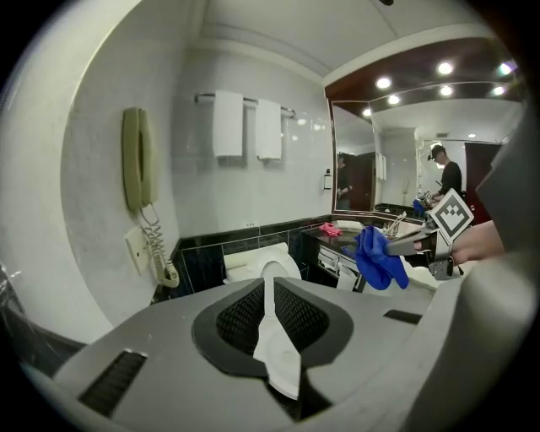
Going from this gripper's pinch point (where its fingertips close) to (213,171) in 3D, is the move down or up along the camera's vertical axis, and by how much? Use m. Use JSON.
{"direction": "up", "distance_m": 0.276}

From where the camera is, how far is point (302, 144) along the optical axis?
0.82 meters

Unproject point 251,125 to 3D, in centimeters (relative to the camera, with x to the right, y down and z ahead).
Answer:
(-9.3, -51.9, 64.7)

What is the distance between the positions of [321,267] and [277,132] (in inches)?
35.67

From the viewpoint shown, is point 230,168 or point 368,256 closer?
point 368,256

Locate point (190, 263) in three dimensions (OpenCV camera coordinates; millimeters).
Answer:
(-442, 281, 634)

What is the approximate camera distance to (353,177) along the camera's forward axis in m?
0.98

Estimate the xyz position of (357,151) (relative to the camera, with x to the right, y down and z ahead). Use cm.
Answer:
(78.8, -55.8, 91.9)

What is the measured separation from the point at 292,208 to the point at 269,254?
1.304 feet

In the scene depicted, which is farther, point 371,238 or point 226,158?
point 226,158

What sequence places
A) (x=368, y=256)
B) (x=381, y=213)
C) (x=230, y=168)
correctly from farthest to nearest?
(x=381, y=213)
(x=230, y=168)
(x=368, y=256)

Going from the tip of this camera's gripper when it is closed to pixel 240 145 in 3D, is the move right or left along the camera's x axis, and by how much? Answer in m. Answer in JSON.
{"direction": "left", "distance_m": 0.136}

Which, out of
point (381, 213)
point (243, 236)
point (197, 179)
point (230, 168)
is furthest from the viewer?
point (381, 213)

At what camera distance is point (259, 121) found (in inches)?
23.14

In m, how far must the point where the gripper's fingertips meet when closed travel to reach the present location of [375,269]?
0.28

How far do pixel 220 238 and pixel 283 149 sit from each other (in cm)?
67.2

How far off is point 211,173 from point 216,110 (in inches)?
12.51

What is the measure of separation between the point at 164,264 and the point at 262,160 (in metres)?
0.68

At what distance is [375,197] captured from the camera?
3.061ft

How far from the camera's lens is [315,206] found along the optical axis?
3.203 feet

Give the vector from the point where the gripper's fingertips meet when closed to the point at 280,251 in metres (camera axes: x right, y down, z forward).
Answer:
(0.057, 0.137, 0.523)

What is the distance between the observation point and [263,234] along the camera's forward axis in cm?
81.1

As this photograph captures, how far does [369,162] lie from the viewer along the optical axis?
0.90 meters

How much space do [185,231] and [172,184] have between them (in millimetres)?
251

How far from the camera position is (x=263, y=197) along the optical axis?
767 millimetres

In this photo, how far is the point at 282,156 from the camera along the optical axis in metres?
0.77

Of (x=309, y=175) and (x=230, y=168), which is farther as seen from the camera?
(x=309, y=175)
